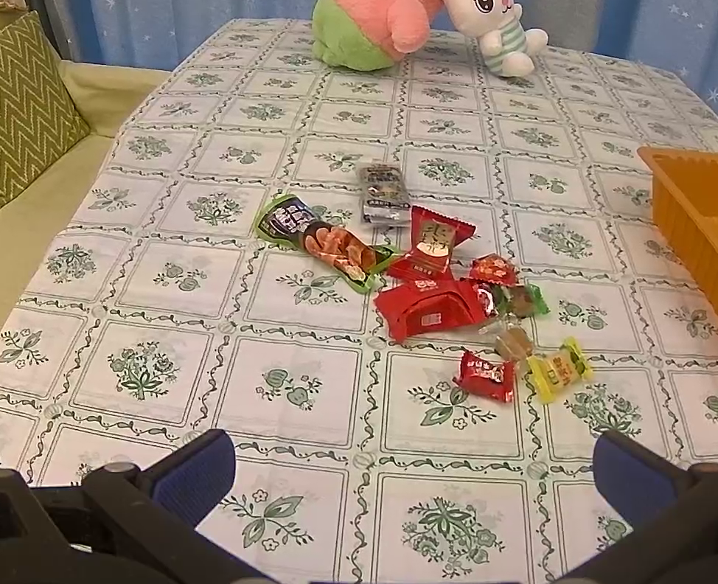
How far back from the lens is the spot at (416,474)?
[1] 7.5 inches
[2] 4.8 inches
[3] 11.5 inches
[3] 11.5 inches
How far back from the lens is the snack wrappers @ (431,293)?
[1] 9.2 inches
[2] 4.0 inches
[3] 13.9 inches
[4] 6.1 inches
[3] 13.9 inches
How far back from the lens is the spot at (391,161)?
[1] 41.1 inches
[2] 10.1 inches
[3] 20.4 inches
[3] 20.4 inches
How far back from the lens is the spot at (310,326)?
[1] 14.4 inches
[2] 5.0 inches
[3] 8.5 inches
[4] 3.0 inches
[1] 14.4 inches
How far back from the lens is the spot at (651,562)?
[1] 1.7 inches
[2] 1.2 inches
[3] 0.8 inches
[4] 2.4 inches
[4] 2.4 inches
